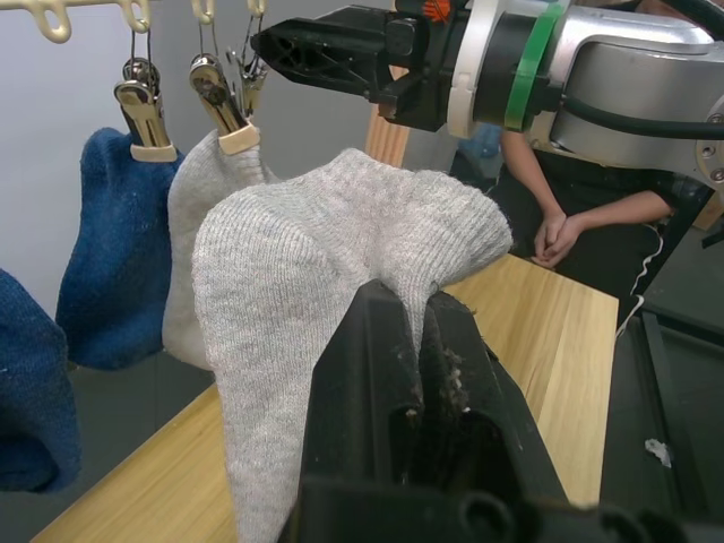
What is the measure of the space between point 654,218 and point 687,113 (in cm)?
97.6

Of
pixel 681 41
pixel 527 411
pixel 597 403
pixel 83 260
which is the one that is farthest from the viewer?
pixel 597 403

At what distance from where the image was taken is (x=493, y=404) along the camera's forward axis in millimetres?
63

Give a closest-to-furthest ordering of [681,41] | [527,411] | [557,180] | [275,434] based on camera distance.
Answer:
1. [527,411]
2. [275,434]
3. [681,41]
4. [557,180]

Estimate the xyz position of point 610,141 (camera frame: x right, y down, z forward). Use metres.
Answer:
(0.111, -0.057, 0.193)

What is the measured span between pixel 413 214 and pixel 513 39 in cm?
13.2

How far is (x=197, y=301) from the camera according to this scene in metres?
0.10

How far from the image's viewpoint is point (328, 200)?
0.391ft

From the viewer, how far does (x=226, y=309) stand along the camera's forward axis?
0.10m

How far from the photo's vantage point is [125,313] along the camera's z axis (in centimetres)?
26.2

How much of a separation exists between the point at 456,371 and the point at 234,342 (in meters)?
0.05

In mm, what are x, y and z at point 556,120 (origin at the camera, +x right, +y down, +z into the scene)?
(90, -68, 198)

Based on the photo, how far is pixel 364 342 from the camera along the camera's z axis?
7.1cm

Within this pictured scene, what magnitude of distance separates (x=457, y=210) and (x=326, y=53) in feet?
0.45

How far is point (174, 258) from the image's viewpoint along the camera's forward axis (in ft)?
0.83

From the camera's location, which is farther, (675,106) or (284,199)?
(675,106)

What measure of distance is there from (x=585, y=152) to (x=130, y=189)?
21.7 cm

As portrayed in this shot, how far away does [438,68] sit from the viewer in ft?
0.66

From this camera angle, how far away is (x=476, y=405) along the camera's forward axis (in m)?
0.06

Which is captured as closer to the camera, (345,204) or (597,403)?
(345,204)

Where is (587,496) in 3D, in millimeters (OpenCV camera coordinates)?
(172, 166, 328)

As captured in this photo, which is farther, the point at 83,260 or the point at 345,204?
the point at 83,260
